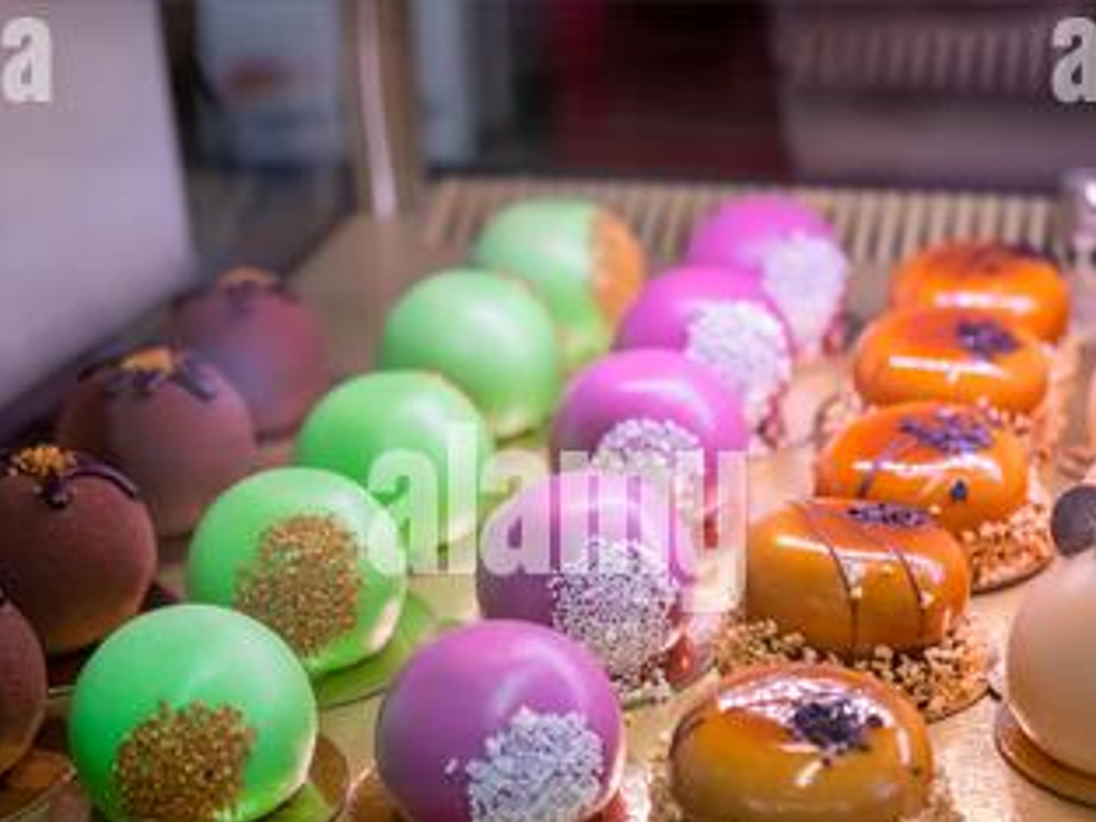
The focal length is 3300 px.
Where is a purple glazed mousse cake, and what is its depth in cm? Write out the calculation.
Position in the image: (498, 739)
Opposite edges: (376, 760), (621, 718)
Apparent span = sqrt((621 - 376)^2 + (760 - 718)^2) = 249 px
Actual span: about 6.4 cm
Depth = focal length * actual span / apparent span = 3300 * 6.4 / 249 = 84.8 cm
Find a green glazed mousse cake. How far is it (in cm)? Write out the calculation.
Position in the image: (190, 722)
Opposite edges: (75, 760), (309, 687)
Apparent span = sqrt((309 - 75)^2 + (760 - 687)^2) = 245 px
Actual span: about 6.5 cm
Depth = focal length * actual span / apparent span = 3300 * 6.5 / 245 = 87.6 cm
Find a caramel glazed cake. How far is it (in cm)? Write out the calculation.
Position in the image: (803, 799)
Opposite edges: (653, 795), (954, 809)
Apparent span = sqrt((954 - 653)^2 + (809 - 795)^2) = 301 px
Actual span: about 7.6 cm
Depth = focal length * actual span / apparent span = 3300 * 7.6 / 301 = 83.3 cm
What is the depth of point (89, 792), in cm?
88.4
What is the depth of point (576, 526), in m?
0.938
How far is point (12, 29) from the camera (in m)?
1.111
